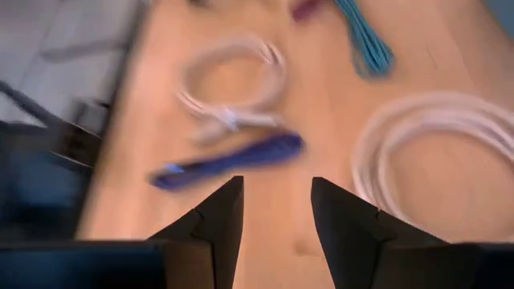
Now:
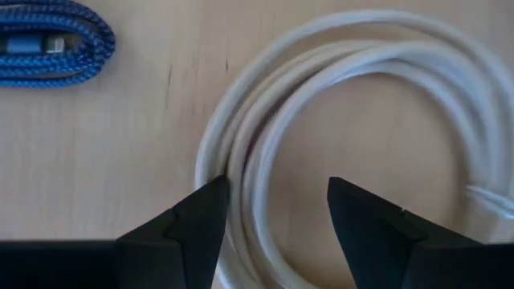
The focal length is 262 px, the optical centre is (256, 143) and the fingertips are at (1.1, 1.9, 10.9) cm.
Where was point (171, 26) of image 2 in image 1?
[323, 133]
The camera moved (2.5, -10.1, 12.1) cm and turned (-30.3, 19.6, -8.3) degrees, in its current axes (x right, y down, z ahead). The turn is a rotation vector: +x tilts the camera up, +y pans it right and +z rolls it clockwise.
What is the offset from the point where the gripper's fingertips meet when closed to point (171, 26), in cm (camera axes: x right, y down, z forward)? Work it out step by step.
In image 1: (323, 133)
Lens distortion: small
Corrected for the turn = (323, 133) rotated by (30.3, -19.6, 8.3) degrees = (246, -17)
Shift in x = 246 − 171 = 75 px
Pixels from centre = 246 − 256 = -10 px
Depth = (focal length × move right − pixels from centre × move ahead) / shift = (262 × 2.5 − (-10) × 12.1) / 75 = (655 − (-121)) / 75 = 776 / 75 = 10.3 cm
Right of the camera = (x − centre x) × depth / focal length = (171 − 256) × 10.3 / 262 = -3.3 cm
Down from the camera = (y − centre y) × depth / focal length = (26 − 143) × 10.3 / 262 = -4.6 cm
Offset = (right, down, depth) − fingertips = (-3.3, -4.6, 10.3) − (1.1, 1.9, 10.9) = (-4.4, -6.5, -0.6) cm
Would closing now pinch that exact spot? no
